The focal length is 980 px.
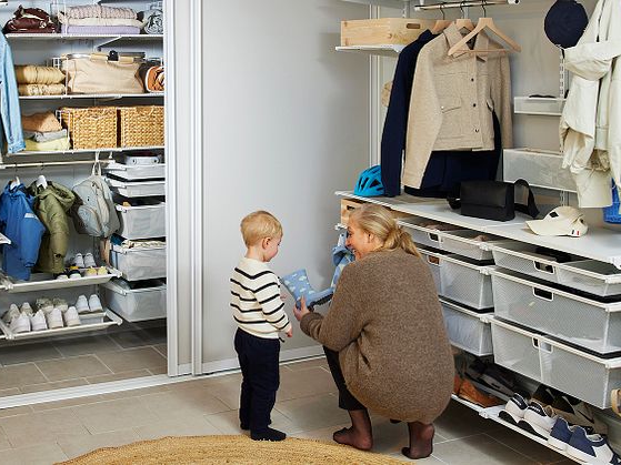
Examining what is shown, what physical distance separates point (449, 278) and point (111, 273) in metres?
2.37

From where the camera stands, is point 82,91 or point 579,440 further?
point 82,91

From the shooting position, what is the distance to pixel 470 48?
13.6ft

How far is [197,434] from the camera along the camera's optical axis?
4.03 meters

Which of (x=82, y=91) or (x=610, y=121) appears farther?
(x=82, y=91)

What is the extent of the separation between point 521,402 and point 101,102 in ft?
10.8

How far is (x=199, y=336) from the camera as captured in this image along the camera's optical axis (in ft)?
16.0

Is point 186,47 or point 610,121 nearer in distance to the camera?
point 610,121

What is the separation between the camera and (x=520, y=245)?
3.67 m

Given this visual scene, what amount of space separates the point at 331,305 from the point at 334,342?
136mm

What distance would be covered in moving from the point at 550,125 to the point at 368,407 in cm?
136

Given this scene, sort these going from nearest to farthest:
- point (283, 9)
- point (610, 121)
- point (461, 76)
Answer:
point (610, 121), point (461, 76), point (283, 9)

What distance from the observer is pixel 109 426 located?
4149mm

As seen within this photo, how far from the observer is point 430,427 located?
12.3 ft

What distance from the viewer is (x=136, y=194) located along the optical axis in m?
5.57

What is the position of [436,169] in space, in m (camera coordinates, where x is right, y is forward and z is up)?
(0.53, 4.17, 0.27)

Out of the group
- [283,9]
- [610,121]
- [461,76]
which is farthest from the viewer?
[283,9]

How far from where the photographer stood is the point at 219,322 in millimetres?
4952

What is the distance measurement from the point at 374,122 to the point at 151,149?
143 cm

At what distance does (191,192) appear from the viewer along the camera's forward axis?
479 cm

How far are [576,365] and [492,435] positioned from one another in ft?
2.91

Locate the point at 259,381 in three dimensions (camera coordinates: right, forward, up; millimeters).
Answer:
(-199, 3825, -581)

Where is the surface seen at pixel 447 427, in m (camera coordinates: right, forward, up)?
(0.58, 4.12, -0.82)
